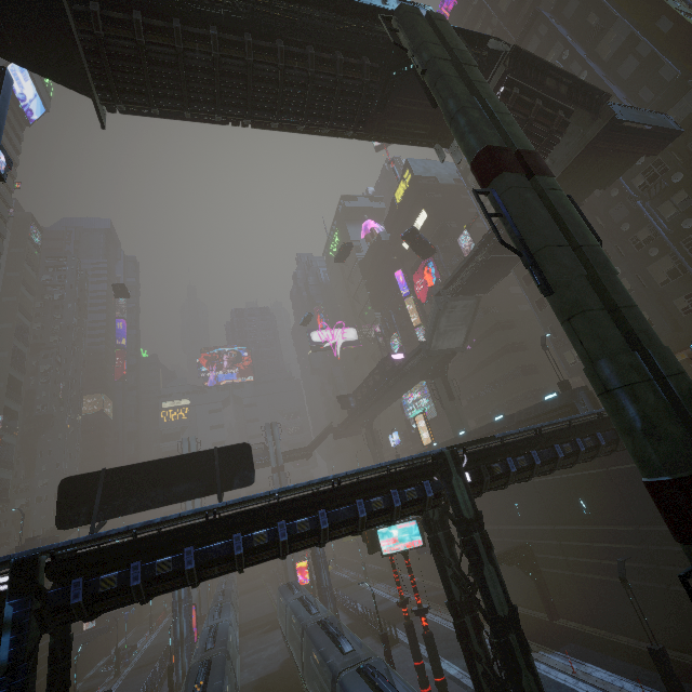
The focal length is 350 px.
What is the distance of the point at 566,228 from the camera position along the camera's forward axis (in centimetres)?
906

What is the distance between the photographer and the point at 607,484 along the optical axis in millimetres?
20672

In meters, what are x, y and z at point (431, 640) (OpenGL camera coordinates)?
(4.50, -15.43, -18.12)

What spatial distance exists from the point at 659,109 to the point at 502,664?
36.0 metres

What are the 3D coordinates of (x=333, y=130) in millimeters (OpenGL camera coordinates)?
(-647, 11232, -18016)

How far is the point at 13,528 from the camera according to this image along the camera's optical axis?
66.6 meters

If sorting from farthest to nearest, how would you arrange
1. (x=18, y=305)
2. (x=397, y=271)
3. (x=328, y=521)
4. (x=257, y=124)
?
(x=18, y=305) → (x=397, y=271) → (x=257, y=124) → (x=328, y=521)

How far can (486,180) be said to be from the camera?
971 centimetres

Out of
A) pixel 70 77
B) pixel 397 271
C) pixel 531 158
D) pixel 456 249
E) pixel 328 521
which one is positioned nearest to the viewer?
pixel 531 158

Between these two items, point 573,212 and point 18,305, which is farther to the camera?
point 18,305

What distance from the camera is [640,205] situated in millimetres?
25250

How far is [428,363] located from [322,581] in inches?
1029

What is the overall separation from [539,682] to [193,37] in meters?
25.6

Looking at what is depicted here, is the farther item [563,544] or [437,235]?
[437,235]

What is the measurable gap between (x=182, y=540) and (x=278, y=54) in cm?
1826

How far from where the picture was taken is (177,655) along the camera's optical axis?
30625mm

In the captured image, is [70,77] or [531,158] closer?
[531,158]

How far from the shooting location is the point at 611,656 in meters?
19.0

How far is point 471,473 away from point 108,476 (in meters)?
15.2

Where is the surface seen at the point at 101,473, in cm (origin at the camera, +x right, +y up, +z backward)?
(-1046, -543, -1478)

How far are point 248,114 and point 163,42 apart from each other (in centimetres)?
373

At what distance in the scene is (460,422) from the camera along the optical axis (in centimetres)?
3947

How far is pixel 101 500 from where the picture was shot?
14500 millimetres
